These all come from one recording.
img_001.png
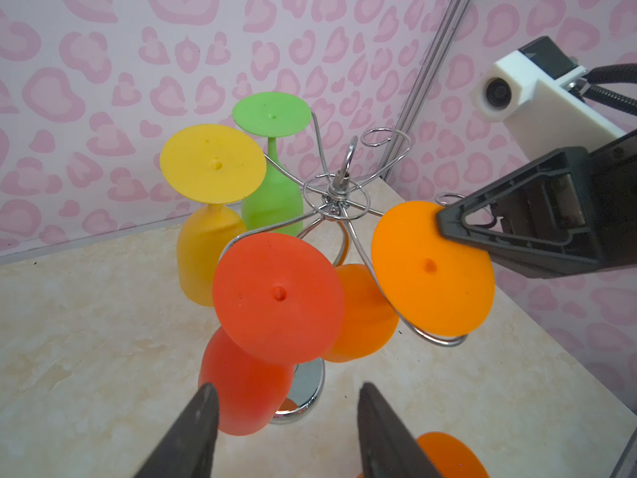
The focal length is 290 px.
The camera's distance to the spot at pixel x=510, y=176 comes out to 7.4 in.
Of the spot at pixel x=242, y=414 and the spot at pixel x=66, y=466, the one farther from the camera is the spot at pixel x=66, y=466.
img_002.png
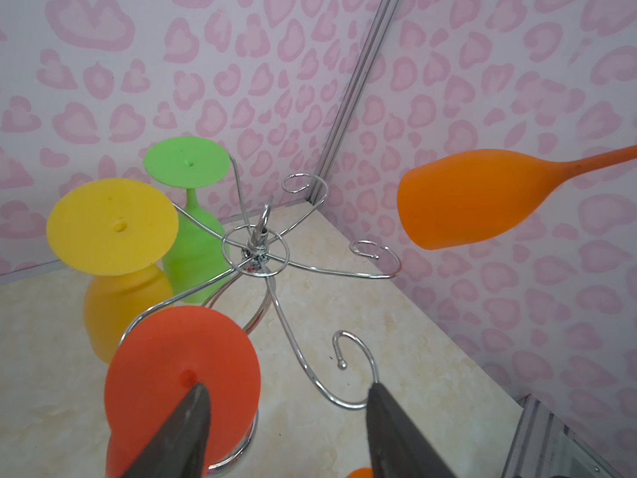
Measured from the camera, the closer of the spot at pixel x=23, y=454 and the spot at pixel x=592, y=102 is the spot at pixel x=23, y=454.
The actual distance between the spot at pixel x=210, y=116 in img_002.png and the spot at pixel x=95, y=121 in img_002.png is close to 8.0 in.
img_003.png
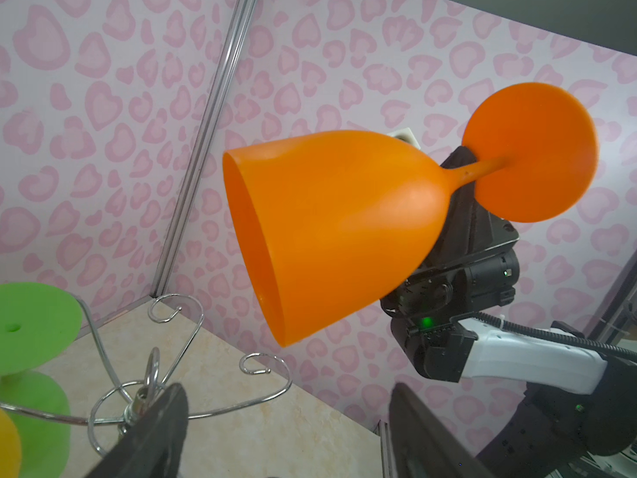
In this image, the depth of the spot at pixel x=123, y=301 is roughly 28.6 in.
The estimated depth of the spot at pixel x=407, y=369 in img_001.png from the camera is 20.6 in.
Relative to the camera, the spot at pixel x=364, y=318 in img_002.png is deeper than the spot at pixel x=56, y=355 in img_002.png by 11.5 in.
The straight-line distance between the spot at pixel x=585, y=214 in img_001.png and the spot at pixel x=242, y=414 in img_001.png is 9.7 in.
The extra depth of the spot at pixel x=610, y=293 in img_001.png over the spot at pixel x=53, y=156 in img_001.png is 8.7 in.
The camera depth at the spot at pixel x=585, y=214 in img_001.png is 6.9 in.
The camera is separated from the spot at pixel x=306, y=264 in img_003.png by 4.0 in.
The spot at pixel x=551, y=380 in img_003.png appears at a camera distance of 14.8 in.
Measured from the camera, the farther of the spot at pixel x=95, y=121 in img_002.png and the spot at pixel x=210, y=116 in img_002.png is the spot at pixel x=210, y=116 in img_002.png.
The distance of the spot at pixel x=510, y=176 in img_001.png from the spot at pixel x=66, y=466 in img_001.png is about 20.3 in.
